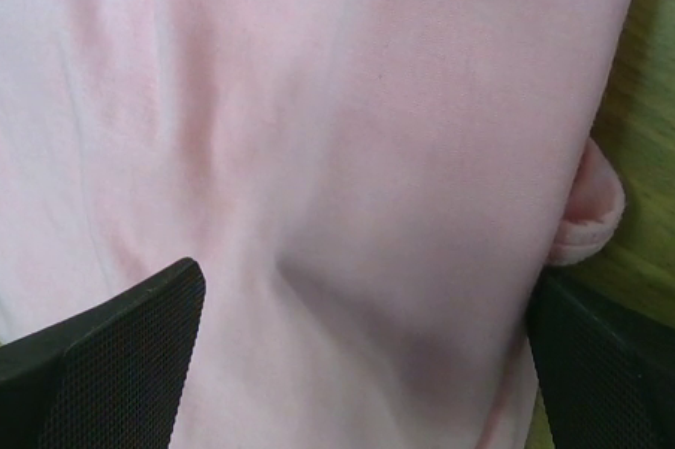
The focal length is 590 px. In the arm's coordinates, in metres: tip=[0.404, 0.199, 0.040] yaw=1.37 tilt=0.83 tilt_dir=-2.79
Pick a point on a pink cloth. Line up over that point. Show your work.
Pink cloth: pixel (320, 84)
Going straight down, the gripper lands at: (358, 269)
Gap right in the picture ≈ -0.013 m
Gap up in the picture ≈ 0.046 m
Picture right, in the arm's axes = (cos(yaw), sin(yaw)) = (cos(1.37), sin(1.37)) = (0.199, 0.980)
Picture up, in the arm's axes = (-sin(yaw), cos(yaw)) = (-0.980, 0.199)
Move = gap right * picture right + gap up * picture up = -0.013 * (0.199, 0.980) + 0.046 * (-0.980, 0.199) = (-0.048, -0.004) m
Goal = tip + move = (0.404, 0.199) + (-0.048, -0.004) = (0.356, 0.195) m
Length of the move = sqrt((-0.048)^2 + (-0.004)^2) = 0.048 m
Lined up before moving (within 0.02 m)? 0.048 >= 0.02, so no
